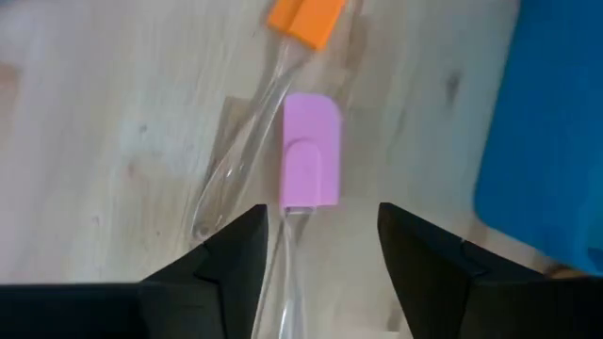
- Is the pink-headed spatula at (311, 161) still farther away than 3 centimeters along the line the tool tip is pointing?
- Yes
